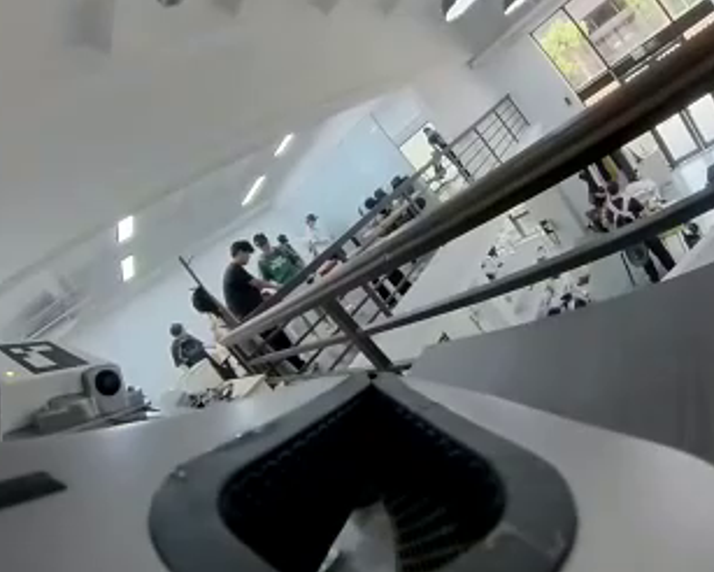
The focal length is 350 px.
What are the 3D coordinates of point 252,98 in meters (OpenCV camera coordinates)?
(-1.053, -1.782, 3.038)

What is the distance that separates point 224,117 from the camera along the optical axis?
9.321 ft

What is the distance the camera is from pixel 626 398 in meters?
0.37

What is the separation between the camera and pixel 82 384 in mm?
200

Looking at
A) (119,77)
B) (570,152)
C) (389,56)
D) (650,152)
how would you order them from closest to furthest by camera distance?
1. (570,152)
2. (119,77)
3. (389,56)
4. (650,152)

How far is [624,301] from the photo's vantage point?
1.578ft

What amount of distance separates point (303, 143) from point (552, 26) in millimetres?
5074

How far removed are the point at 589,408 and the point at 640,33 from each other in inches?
295.39

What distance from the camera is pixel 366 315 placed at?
134.87 inches

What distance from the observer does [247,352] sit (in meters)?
2.57

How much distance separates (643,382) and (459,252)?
3.93 m

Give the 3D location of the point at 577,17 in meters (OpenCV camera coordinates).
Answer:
(4.059, -4.687, 4.466)

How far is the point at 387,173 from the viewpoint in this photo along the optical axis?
5.24 meters

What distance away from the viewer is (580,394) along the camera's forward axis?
435 millimetres

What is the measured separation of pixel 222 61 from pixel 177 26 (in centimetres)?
56.2

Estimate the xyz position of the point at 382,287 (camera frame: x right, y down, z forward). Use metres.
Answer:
(0.272, 0.016, 3.788)

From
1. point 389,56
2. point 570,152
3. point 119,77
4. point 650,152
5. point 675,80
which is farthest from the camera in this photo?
point 650,152

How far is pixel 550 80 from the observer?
5151mm

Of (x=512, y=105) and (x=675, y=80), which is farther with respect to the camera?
(x=512, y=105)

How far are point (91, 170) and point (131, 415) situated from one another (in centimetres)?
278.2

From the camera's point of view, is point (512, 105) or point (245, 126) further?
point (512, 105)

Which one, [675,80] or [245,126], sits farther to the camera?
[245,126]

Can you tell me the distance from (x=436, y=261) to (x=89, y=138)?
363.5 cm
